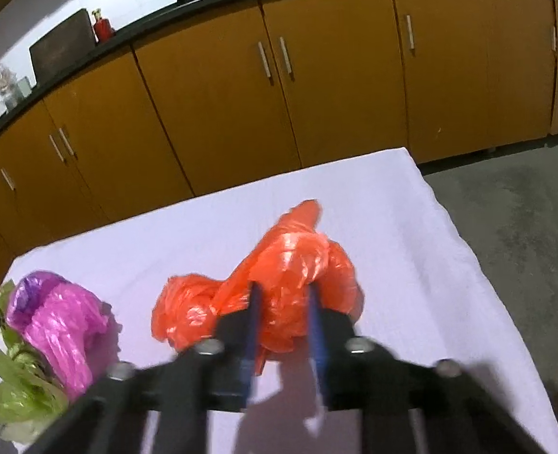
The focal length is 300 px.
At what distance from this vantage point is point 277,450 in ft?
0.37

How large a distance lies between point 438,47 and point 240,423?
3.294ft

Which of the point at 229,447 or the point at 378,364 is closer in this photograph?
the point at 378,364

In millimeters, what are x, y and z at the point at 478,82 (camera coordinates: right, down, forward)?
(691, -494, 752)

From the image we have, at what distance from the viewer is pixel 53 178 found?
866 mm

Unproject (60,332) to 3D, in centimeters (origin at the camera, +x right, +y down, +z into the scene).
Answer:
(-13.8, 6.8, 13.9)

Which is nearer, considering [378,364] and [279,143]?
[378,364]

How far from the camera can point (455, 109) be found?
2.695ft

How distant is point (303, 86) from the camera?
2.534ft

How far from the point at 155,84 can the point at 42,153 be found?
53.3 centimetres

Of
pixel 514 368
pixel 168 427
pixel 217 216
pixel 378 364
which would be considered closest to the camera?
pixel 168 427

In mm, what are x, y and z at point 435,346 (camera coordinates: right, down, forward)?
(82, 63, 129)

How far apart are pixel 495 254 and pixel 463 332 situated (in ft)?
2.57

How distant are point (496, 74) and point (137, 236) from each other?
1.16 meters

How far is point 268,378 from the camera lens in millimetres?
144

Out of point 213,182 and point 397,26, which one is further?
point 213,182

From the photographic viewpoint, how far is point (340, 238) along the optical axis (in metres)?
0.21

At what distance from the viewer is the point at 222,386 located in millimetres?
68

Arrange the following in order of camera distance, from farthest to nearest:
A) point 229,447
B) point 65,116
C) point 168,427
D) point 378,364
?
point 65,116 > point 229,447 > point 378,364 > point 168,427

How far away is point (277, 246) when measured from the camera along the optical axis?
12.2cm

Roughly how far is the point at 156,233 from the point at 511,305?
814 millimetres

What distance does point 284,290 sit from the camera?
11.6 centimetres

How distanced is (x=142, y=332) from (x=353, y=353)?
0.554ft
